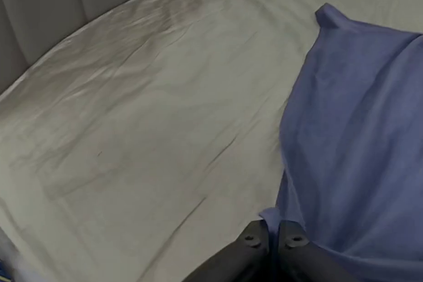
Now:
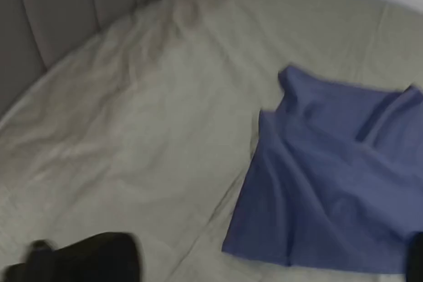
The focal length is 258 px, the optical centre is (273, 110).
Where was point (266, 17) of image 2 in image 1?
out of view
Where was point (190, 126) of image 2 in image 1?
[231, 51]
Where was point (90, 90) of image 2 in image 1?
[132, 31]
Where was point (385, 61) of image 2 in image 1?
[409, 17]
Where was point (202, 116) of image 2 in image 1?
[243, 44]
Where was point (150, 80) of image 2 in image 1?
[191, 22]
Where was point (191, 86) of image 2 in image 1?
[230, 25]
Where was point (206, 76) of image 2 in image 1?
[245, 18]
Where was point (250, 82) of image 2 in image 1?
[286, 23]
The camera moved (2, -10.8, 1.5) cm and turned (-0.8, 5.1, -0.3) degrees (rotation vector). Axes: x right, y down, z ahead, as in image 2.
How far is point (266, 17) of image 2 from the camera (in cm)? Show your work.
In image 1: out of view, so can't triangulate
Depth ~ 56.6 cm
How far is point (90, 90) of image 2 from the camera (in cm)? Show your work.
In image 1: (132, 31)
Lens distortion: too large to triangulate
Depth ~ 34.0 cm
